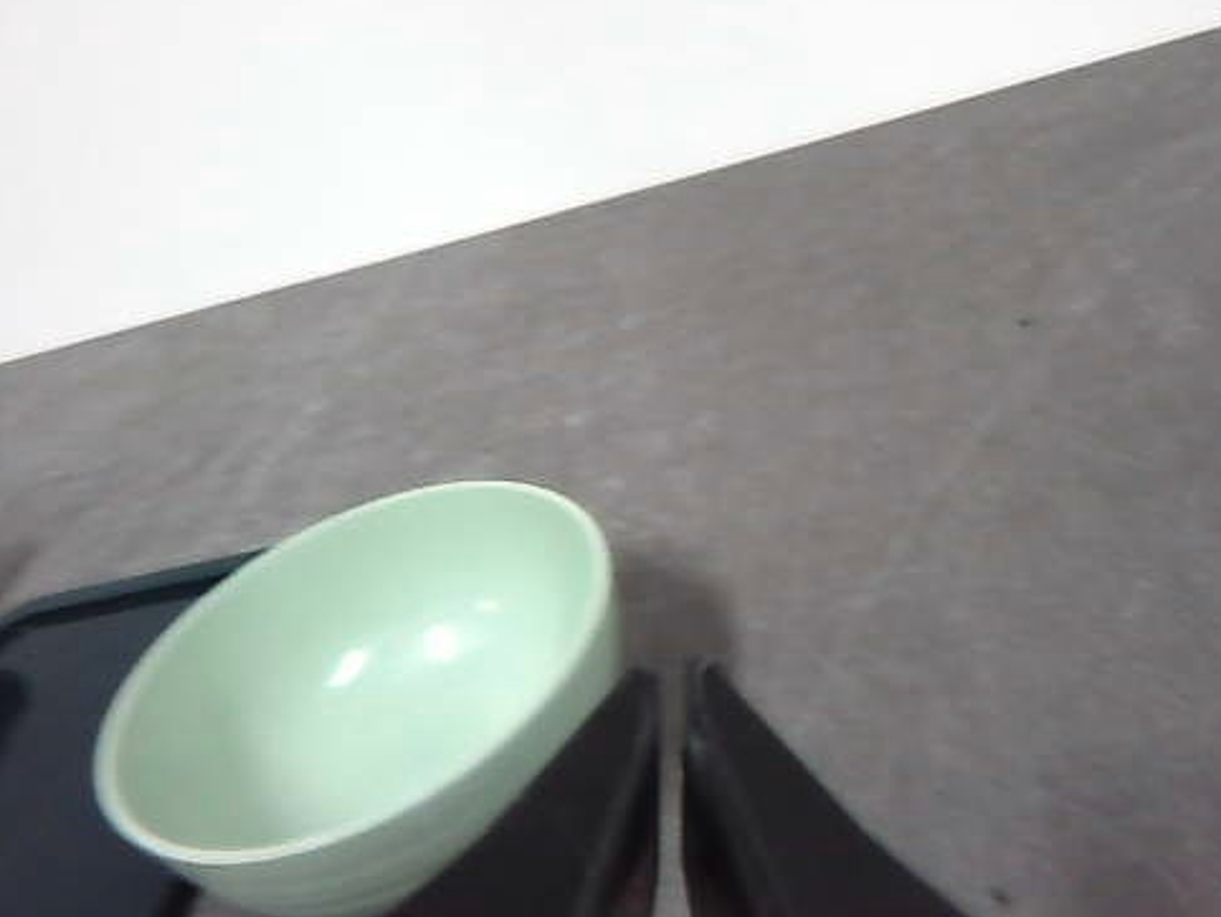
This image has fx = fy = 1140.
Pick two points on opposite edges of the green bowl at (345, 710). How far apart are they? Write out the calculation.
True span ~ 13.3 cm
Edge pixels: (183, 873), (559, 497)
Apparent span = sqrt((559 - 183)**2 + (873 - 497)**2) = 532 px
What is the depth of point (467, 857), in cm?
8.5
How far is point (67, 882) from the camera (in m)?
0.331
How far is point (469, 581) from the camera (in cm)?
35.8
